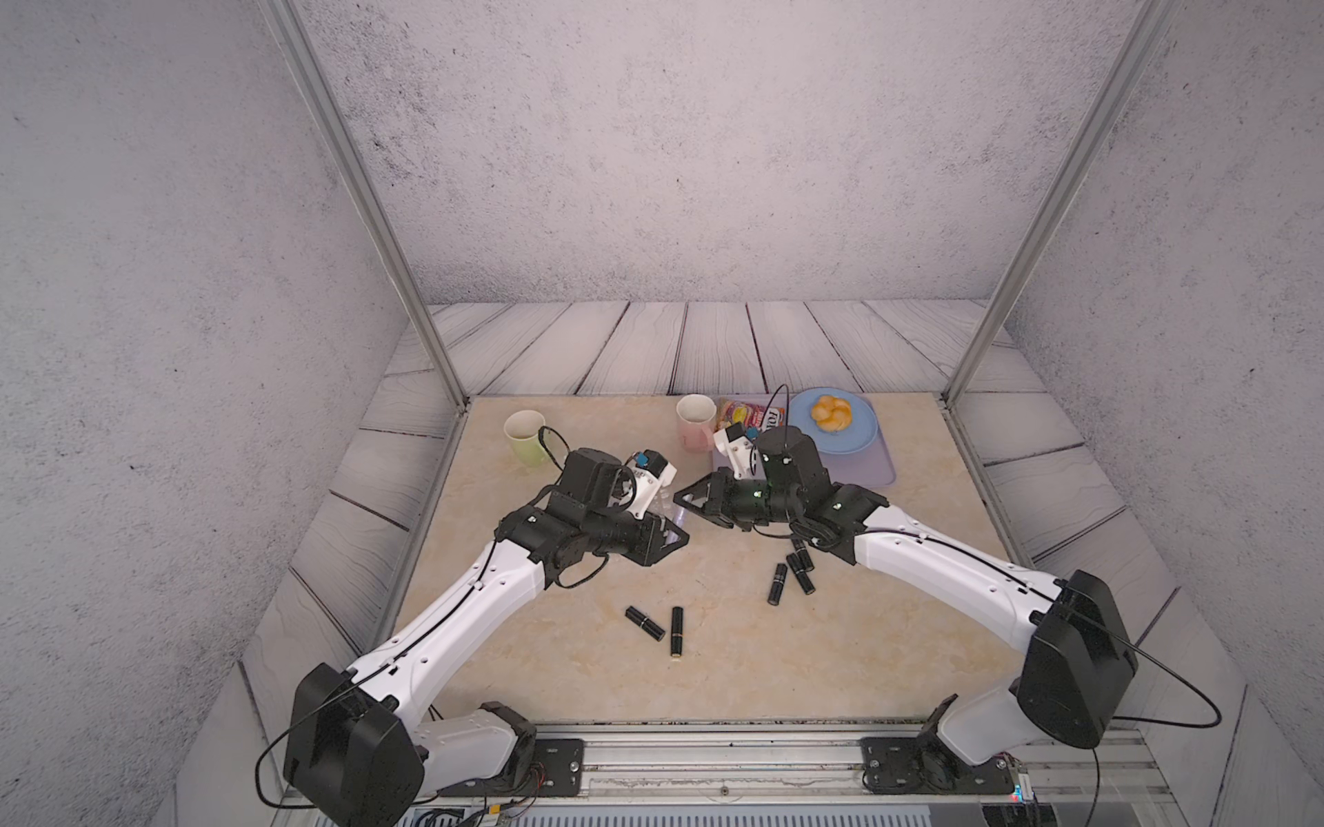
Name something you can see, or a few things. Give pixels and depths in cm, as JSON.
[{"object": "pink mug", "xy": [694, 413], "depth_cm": 107.2}, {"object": "bread roll", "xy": [831, 414], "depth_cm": 115.0}, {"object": "aluminium rail", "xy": [659, 763], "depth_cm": 76.1}]
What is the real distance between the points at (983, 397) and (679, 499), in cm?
84.3
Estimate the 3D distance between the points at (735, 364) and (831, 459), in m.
0.30
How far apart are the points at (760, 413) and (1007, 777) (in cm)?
73.0
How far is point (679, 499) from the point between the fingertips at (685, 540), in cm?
6.4
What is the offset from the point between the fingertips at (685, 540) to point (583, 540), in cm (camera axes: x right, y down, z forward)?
-11.9, -3.3, -16.5
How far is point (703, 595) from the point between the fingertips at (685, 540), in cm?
21.1
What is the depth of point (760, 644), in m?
0.87
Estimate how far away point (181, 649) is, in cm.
57.2
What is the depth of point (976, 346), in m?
1.14
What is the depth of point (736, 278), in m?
1.04
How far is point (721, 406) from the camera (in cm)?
118.7
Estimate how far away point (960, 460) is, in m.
1.12
